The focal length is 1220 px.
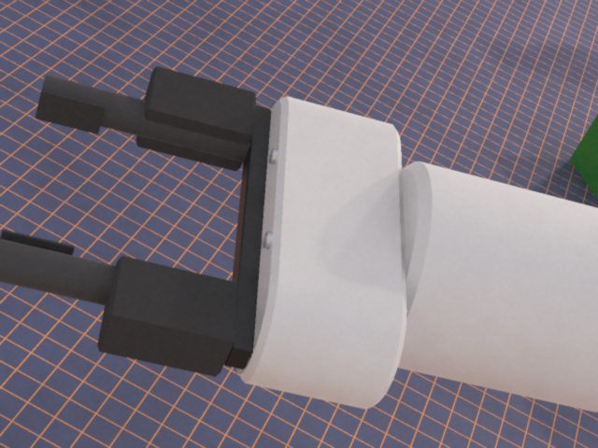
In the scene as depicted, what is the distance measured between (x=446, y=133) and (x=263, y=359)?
0.437m

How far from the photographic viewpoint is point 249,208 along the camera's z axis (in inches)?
14.02

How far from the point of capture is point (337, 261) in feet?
1.091

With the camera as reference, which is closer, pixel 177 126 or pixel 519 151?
pixel 177 126

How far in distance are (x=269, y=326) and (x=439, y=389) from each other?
0.798ft

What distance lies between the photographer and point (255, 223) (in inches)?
13.89

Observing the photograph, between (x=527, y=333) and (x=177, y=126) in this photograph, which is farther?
(x=177, y=126)

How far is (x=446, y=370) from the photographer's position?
35.6 centimetres

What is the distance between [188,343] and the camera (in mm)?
317

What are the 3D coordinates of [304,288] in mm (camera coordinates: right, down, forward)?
(1, 17, 323)

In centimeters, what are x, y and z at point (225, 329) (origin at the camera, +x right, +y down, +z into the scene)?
(-1.9, 2.7, 31.8)

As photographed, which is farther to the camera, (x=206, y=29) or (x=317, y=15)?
(x=317, y=15)

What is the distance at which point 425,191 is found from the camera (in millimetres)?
346

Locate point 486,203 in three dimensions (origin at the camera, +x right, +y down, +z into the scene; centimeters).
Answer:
(5.4, -0.6, 34.9)

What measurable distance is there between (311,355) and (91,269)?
0.205 ft

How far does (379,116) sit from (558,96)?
0.177 metres

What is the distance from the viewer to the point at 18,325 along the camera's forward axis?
47.9cm

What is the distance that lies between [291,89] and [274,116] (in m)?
0.329

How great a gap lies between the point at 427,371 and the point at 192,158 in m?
0.098

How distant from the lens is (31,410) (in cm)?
44.8

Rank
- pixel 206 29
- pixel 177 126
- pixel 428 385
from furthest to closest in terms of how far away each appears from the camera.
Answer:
pixel 206 29
pixel 428 385
pixel 177 126

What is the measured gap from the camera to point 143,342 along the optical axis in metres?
0.317

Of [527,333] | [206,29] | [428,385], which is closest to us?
[527,333]
